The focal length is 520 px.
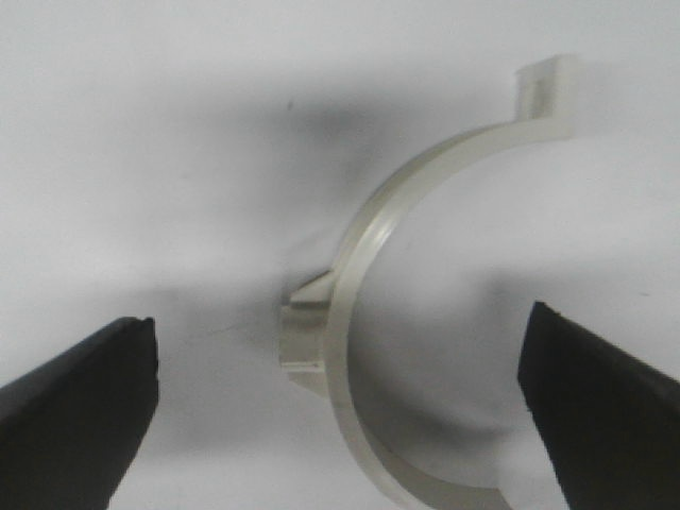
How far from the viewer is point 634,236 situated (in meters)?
0.163

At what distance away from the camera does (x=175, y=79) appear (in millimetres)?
143

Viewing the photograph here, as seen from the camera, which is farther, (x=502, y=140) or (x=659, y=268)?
(x=659, y=268)

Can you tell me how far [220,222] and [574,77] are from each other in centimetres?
11.0

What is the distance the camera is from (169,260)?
149mm

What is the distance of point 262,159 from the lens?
0.489ft

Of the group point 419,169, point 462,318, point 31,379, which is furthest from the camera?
point 462,318

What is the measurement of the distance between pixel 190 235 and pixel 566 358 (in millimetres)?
102

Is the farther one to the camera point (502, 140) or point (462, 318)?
point (462, 318)

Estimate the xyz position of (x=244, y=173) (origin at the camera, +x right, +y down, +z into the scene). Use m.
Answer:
(-0.027, -0.016, 0.149)

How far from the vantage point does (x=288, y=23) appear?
0.145 meters

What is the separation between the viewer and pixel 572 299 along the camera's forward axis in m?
0.167

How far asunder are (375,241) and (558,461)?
6.6 centimetres

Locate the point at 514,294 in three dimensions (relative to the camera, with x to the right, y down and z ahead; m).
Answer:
(0.055, 0.020, 0.164)

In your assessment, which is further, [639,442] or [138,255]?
[138,255]

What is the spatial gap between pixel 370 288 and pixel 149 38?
0.093m

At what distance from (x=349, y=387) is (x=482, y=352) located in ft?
0.164

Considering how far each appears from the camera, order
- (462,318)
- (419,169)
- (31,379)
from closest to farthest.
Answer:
(31,379) < (419,169) < (462,318)

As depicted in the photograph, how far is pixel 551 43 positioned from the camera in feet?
0.493

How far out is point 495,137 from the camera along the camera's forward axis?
0.141 m

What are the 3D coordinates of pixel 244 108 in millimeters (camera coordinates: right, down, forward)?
(-27, -34, 147)

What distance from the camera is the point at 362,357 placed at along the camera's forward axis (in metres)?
0.156

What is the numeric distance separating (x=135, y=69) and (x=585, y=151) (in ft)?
0.428
